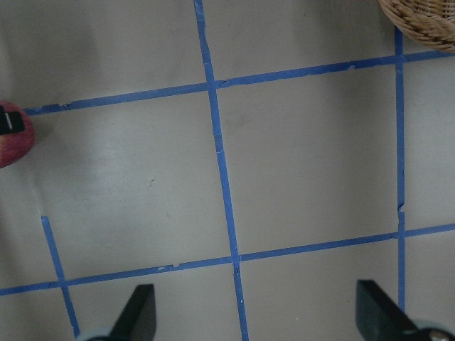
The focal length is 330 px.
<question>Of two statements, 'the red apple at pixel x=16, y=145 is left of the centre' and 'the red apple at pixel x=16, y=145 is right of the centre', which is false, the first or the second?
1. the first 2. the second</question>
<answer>2.</answer>
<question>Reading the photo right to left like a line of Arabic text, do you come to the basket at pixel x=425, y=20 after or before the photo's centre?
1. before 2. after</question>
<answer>1.</answer>
